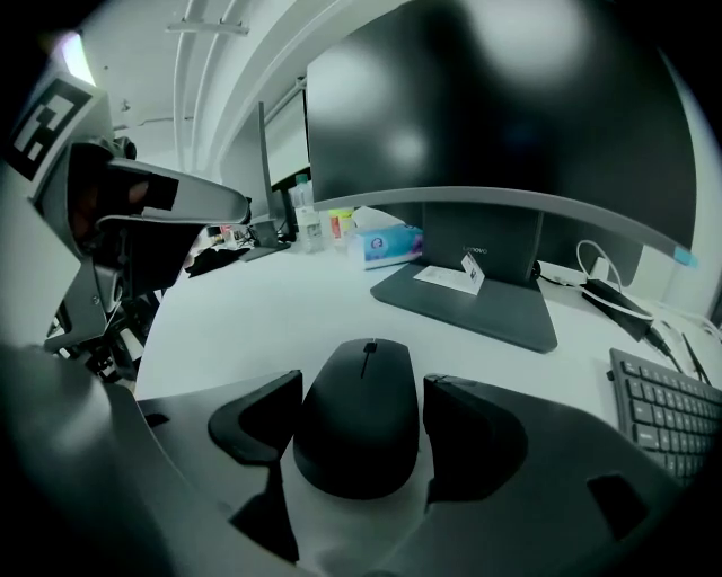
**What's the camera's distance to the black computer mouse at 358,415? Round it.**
8 cm.

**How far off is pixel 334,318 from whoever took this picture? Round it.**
Estimated at 19 cm.

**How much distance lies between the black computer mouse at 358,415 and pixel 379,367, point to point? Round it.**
Straight line: 3 cm.

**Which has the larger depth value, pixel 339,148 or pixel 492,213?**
Pixel 339,148 is further.

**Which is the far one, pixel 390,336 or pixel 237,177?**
The more distant is pixel 237,177.

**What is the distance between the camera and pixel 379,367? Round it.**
The camera is 11 cm from pixel 379,367.

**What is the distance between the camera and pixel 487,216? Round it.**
Around 19 cm.

